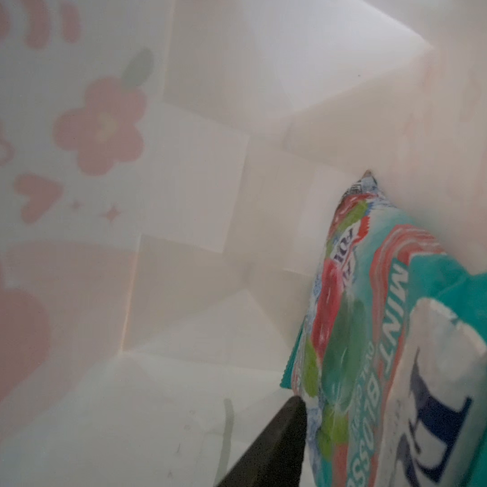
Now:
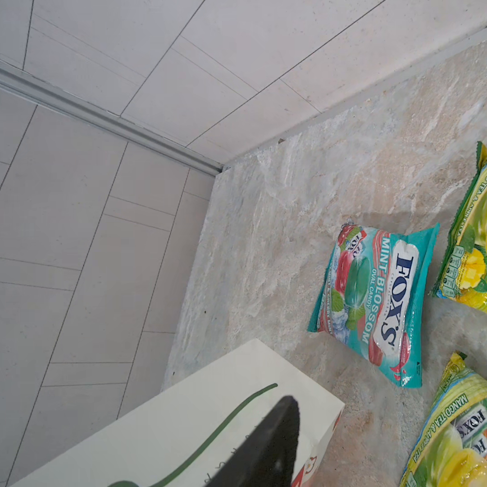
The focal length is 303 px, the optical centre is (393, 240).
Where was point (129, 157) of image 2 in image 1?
out of view
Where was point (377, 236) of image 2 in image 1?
moved
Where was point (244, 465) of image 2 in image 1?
on the gripper
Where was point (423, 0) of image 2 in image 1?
out of view
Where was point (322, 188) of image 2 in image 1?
out of view
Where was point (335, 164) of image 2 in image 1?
out of view
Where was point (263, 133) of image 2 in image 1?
out of view
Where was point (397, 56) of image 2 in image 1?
out of view
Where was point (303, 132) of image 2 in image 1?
out of view
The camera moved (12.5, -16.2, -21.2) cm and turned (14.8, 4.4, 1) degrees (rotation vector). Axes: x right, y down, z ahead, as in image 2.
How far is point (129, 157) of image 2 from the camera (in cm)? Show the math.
In image 1: out of view, so can't triangulate
Depth by eye ≈ 65.9 cm
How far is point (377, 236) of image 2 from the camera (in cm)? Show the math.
In image 1: it moved, so can't triangulate
Depth by eye ≈ 30.7 cm
